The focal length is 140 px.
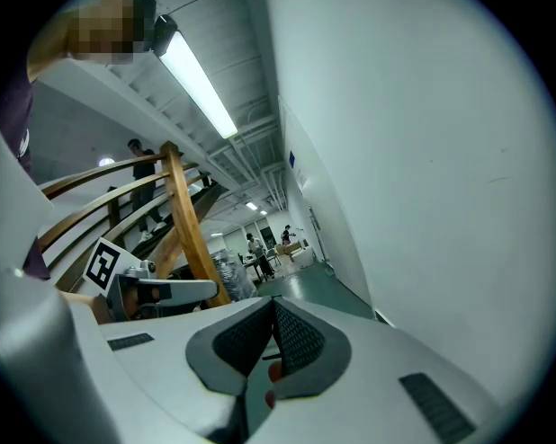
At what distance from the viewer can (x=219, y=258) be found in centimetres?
163.4

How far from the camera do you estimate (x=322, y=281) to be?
7.135 feet

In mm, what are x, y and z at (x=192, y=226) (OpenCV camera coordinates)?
(-794, 41, 1140)

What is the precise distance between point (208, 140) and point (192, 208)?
4.024 ft

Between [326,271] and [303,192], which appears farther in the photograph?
[326,271]

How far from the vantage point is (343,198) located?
35.32 inches

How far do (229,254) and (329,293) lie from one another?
153.0cm

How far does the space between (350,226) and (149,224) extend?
10.400 ft

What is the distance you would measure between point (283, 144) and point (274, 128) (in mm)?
287

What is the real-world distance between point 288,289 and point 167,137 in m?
2.983

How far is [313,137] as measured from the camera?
0.916 meters

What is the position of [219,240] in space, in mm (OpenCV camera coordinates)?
(-1963, 618, 4337)

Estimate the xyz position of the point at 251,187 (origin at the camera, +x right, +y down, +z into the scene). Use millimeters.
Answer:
(-679, -893, 3397)

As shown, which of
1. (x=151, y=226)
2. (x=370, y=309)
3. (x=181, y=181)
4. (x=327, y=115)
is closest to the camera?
(x=327, y=115)

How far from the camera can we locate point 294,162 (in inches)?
67.19

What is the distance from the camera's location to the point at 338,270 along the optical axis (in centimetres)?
171.9

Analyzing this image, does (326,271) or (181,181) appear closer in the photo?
(181,181)

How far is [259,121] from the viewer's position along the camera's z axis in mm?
1536

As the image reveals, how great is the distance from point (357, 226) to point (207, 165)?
87.57 inches

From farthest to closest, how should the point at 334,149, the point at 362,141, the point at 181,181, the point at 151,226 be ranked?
the point at 151,226 → the point at 181,181 → the point at 334,149 → the point at 362,141

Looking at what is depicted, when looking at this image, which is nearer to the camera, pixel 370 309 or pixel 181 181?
pixel 370 309

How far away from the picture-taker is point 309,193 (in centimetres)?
169.3

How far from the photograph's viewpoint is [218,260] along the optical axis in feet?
5.291
